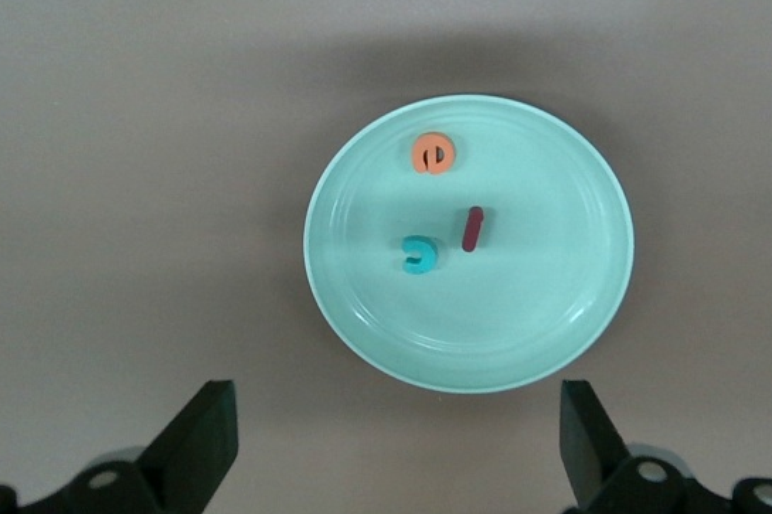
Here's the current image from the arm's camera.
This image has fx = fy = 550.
[INFO] sideways move to the mint-green plate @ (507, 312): 0.058m to the right
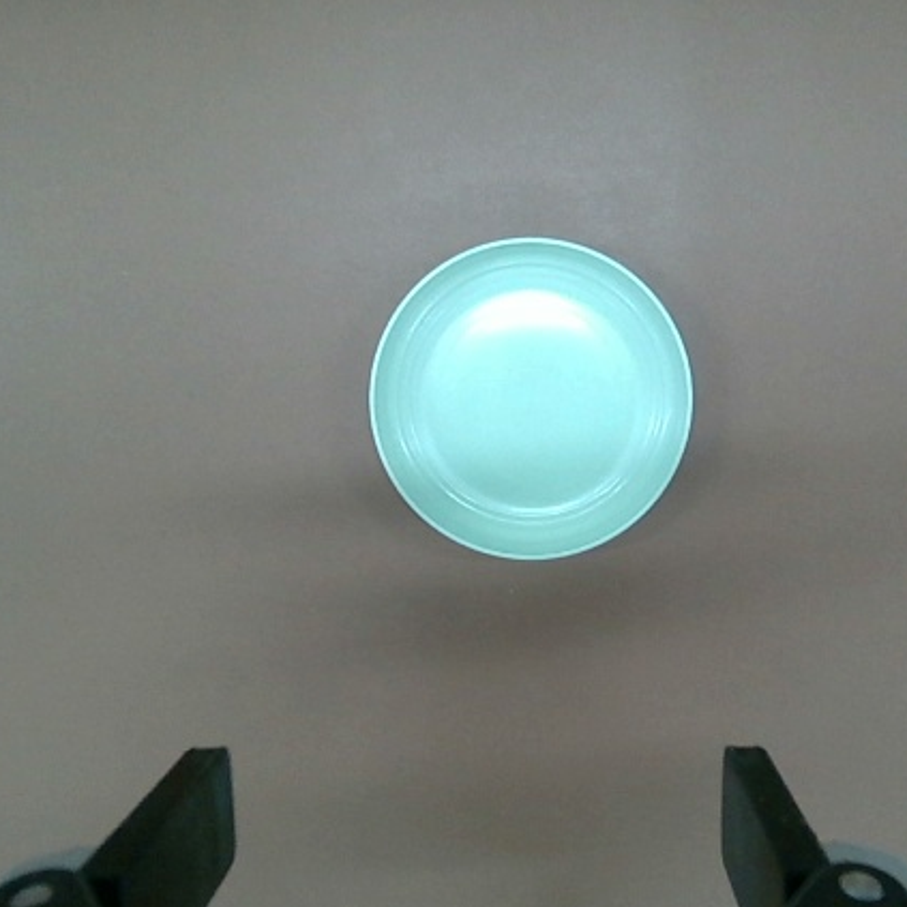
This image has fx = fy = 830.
[INFO] sideways move to the mint-green plate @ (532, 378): 0.010m to the right
